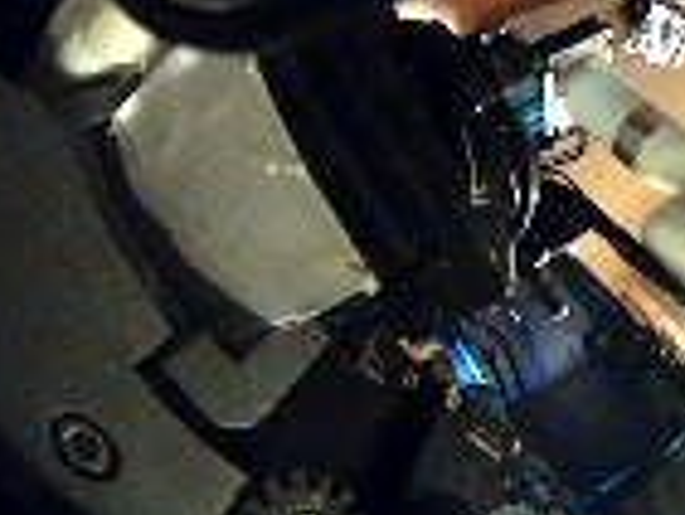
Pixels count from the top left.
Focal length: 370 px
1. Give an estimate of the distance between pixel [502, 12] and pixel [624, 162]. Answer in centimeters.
26.7cm
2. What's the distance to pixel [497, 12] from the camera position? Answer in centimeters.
26.6cm
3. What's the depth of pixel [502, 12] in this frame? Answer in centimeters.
26.7cm
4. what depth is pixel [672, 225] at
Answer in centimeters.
27.7cm
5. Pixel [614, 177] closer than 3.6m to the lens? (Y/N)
Y
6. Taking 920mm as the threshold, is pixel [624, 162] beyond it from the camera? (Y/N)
N
